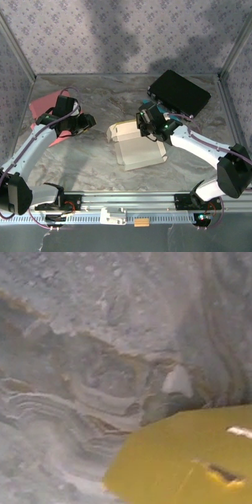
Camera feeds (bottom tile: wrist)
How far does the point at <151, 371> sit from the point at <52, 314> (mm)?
65mm
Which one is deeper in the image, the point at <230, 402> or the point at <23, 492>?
the point at <230, 402>
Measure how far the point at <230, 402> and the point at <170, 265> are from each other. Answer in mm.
95mm
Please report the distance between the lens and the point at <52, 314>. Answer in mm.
242mm
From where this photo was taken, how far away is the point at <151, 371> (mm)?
273mm
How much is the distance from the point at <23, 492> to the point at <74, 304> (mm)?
97mm
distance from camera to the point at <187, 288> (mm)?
280mm
